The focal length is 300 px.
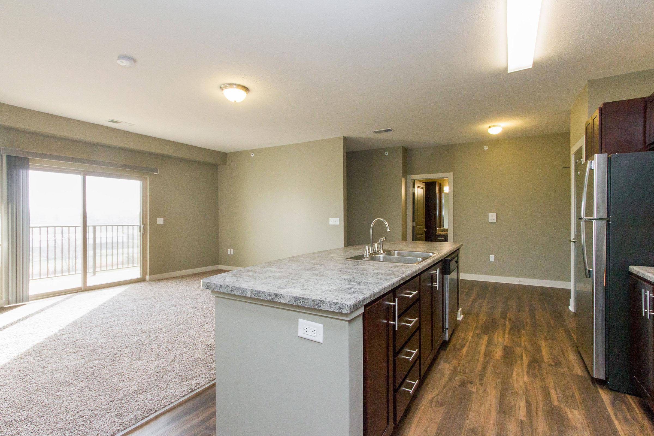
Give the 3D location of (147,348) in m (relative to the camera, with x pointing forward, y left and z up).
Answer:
(2.75, 1.63, -1.18)

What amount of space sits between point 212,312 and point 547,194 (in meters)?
5.63

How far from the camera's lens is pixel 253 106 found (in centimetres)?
386

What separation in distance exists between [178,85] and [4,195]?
3.00 metres

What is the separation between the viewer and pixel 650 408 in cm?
177

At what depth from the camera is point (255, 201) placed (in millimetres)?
6438

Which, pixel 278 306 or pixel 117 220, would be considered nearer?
pixel 278 306

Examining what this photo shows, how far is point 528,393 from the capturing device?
2.07m

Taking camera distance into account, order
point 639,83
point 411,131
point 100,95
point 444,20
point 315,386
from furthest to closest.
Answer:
point 411,131, point 100,95, point 639,83, point 444,20, point 315,386

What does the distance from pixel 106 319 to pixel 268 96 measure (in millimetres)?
3197

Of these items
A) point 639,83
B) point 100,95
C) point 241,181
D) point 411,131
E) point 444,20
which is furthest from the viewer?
point 241,181

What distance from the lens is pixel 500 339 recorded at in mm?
3006

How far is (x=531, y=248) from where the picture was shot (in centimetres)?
534

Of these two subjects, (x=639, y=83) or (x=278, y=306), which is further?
(x=639, y=83)

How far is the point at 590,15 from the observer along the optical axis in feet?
6.81

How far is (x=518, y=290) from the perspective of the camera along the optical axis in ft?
16.3

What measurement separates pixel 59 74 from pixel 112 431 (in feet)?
10.4

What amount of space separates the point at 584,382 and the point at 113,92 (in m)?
5.08

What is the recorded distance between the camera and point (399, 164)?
20.0 ft

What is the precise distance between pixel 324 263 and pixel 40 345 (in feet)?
9.41

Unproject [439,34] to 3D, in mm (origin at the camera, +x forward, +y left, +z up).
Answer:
(2291, -846, 1384)

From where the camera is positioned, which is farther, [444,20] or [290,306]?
[444,20]

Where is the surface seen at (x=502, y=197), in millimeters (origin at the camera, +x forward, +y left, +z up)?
(5590, -3226, 383)
